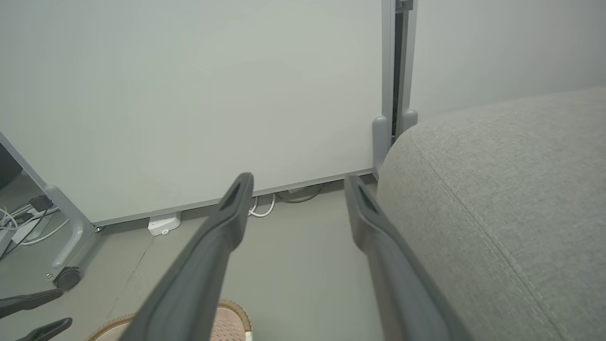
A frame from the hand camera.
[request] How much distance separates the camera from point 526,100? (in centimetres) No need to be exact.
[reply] 31 cm
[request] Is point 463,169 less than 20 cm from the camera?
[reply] nope
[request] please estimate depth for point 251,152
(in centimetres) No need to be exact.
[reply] 62 cm
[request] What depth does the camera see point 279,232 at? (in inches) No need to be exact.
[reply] 26 in
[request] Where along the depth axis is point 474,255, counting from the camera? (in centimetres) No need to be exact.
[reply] 18 cm
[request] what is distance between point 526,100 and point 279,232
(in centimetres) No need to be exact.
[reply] 58 cm
